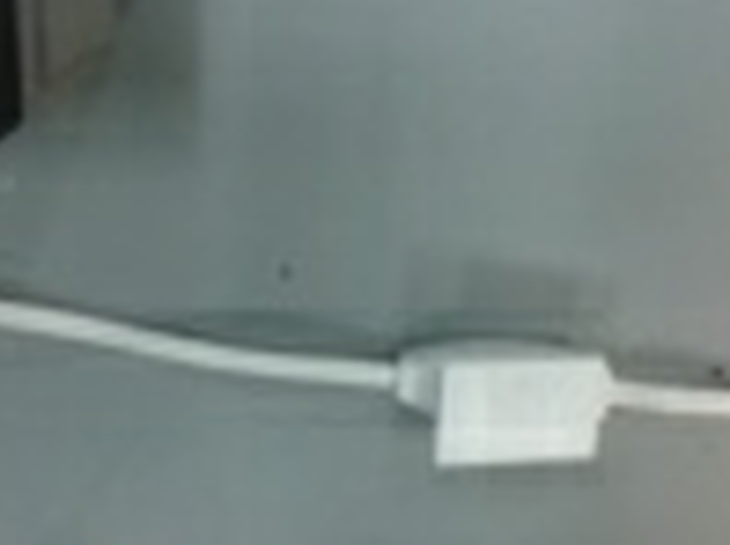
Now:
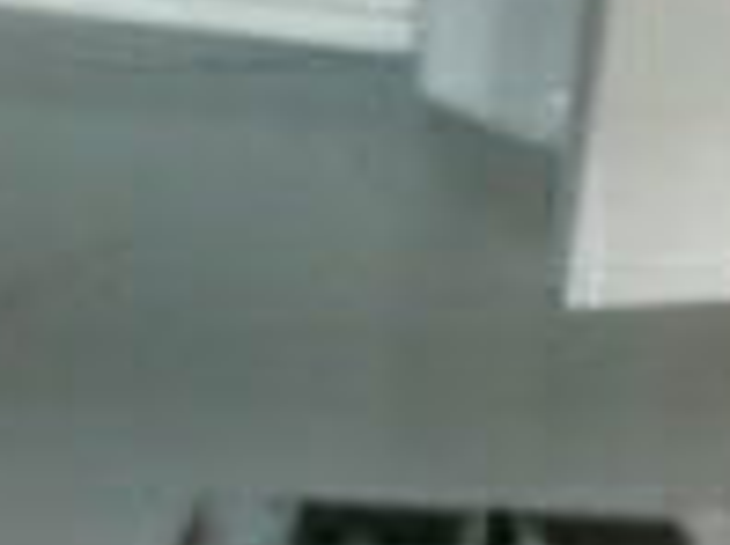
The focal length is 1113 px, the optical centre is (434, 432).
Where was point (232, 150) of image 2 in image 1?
[336, 408]
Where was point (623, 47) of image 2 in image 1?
[448, 400]
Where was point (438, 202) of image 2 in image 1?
[405, 424]
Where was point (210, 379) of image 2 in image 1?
[323, 483]
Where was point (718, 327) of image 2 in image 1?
[505, 467]
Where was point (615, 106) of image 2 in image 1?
[447, 414]
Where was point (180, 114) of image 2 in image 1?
[319, 397]
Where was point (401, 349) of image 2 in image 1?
[392, 473]
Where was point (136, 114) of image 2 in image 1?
[305, 397]
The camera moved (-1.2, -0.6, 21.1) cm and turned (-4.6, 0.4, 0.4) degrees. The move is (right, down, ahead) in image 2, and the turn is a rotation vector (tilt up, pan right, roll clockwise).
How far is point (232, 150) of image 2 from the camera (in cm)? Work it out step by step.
Same point in image 1: (336, 408)
Lens distortion: small
With the camera's turn undone = (336, 408) rotated by (4.6, -0.4, -0.4) degrees = (327, 319)
Parallax in y = 319 − 150 = 169 px
Pixels from centre = 319 − 432 = -113 px
Depth = (focal length × move down − pixels from centre × move ahead) / parallax = (1113 × (-0.6) − (-113) × 21.1) / 169 = (-667.8 − (-2384.3)) / 169 = 1716.5 / 169 = 10.2 cm
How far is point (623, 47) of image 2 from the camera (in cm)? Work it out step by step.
Same point in image 1: (448, 400)
Lens distortion: small
With the camera's turn undone = (448, 400) rotated by (4.6, -0.4, -0.4) degrees = (440, 310)
Parallax in y = 310 − 47 = 263 px
Pixels from centre = 310 − 432 = -122 px
Depth = (focal length × move down − pixels from centre × move ahead) / parallax = (1113 × (-0.6) − (-122) × 21.1) / 263 = (-667.8 − (-2574.2)) / 263 = 1906.4 / 263 = 7.2 cm
